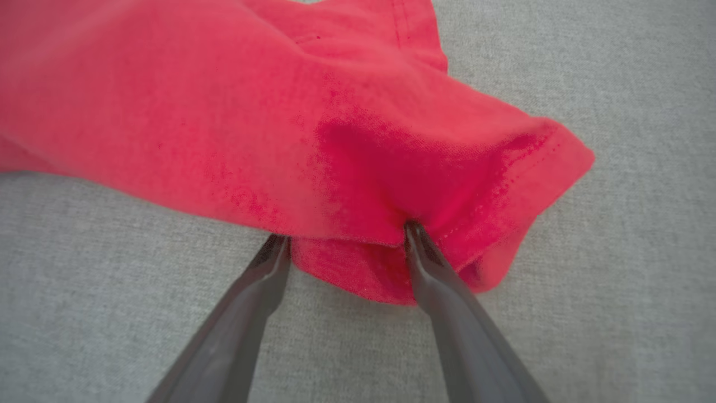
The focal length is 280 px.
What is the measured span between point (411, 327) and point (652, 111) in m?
0.14

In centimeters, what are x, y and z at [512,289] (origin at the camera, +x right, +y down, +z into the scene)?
(5.3, 3.1, 9.2)

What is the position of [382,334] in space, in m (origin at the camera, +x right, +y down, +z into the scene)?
(0.008, 0.044, 0.090)

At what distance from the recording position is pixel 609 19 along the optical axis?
145 mm

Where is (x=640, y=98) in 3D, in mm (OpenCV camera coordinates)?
(132, -47, 121)

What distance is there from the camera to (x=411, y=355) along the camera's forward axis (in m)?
0.09

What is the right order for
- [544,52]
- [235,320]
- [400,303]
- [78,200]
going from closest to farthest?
[235,320]
[400,303]
[78,200]
[544,52]

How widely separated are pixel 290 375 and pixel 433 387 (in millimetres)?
46

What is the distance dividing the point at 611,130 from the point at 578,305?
0.08 m

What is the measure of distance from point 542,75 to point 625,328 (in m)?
0.11

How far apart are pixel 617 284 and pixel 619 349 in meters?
0.02

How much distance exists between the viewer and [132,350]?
0.09m

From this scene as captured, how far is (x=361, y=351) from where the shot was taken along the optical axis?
88 mm

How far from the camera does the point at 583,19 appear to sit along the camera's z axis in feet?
0.47

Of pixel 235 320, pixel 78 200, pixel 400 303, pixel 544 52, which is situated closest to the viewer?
pixel 235 320

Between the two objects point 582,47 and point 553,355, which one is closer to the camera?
point 553,355

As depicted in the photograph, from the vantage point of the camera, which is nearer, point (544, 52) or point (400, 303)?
point (400, 303)

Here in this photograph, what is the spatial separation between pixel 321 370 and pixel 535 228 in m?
0.09

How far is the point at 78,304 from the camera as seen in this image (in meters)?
0.10

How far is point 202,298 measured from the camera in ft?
0.31

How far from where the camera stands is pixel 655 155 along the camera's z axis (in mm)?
109

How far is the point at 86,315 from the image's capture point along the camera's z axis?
0.10 metres

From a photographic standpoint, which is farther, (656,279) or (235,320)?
(656,279)
